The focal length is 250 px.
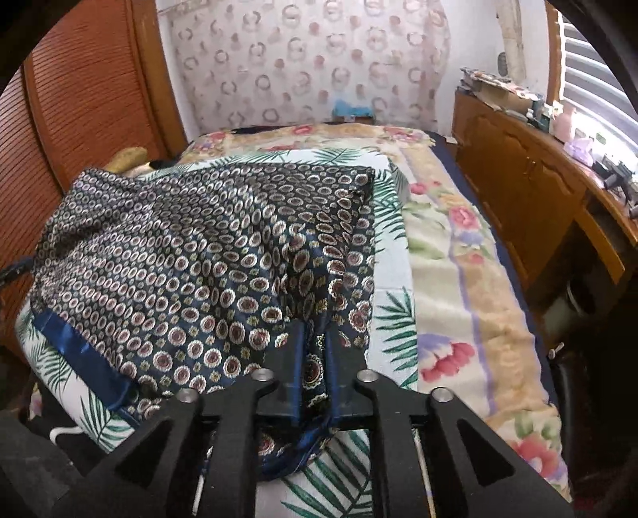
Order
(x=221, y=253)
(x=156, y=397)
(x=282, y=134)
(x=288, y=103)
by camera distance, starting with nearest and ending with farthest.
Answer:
1. (x=156, y=397)
2. (x=221, y=253)
3. (x=282, y=134)
4. (x=288, y=103)

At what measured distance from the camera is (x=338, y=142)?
1.098m

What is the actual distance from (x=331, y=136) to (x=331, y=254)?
3.844 feet

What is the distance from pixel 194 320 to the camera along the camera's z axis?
0.569 ft

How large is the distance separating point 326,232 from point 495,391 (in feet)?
1.388

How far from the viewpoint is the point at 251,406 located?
0.202 ft

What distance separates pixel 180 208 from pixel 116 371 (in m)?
0.219

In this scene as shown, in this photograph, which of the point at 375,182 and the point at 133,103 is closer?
the point at 375,182

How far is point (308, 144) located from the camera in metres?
1.122

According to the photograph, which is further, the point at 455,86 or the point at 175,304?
the point at 455,86

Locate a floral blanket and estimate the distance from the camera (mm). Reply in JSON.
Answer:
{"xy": [459, 279], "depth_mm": 484}

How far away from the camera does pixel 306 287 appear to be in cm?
17.6

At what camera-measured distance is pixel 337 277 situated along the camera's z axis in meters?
0.171

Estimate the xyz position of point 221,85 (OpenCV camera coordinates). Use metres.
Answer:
(-0.795, -1.552, 1.613)

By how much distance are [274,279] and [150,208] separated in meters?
0.262

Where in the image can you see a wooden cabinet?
(518,179)

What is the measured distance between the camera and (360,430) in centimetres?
12.0

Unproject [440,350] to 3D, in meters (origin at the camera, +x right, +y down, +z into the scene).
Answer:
(0.237, 0.159, 0.391)

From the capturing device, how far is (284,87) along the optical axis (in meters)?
1.622
